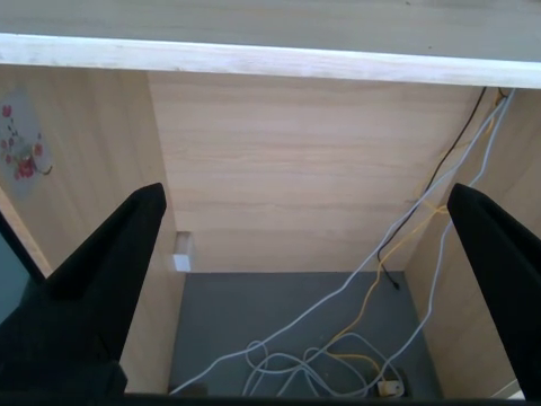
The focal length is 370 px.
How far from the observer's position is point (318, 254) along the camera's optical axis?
1161 mm

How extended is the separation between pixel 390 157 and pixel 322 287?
1.664 feet

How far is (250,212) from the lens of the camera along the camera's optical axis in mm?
1009

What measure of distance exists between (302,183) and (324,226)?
187mm

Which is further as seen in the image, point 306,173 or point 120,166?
point 306,173

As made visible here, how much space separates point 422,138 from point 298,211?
1.209 feet

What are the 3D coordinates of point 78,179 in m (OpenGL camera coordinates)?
(-0.246, 0.029, -0.480)

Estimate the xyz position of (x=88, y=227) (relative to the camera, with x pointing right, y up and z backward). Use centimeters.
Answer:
(-25.2, -3.4, -51.7)

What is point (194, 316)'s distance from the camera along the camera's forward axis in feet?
3.68

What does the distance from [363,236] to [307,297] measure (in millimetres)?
268

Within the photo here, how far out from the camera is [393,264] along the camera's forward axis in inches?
47.60

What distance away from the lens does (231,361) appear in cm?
103.8

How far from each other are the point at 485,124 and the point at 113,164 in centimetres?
76.6

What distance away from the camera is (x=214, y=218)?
1.02 m

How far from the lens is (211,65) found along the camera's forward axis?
0.740 feet

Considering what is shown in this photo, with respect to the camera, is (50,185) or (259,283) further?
(259,283)

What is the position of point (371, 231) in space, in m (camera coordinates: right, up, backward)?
(0.305, -0.089, -1.093)

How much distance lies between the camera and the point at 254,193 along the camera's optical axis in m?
0.96

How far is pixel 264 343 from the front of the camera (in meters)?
1.07

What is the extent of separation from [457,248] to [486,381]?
32.0cm

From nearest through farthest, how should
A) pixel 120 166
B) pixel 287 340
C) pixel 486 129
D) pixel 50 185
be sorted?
1. pixel 50 185
2. pixel 120 166
3. pixel 486 129
4. pixel 287 340

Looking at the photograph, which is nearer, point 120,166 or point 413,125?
point 120,166

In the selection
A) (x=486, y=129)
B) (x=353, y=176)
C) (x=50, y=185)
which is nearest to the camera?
(x=50, y=185)
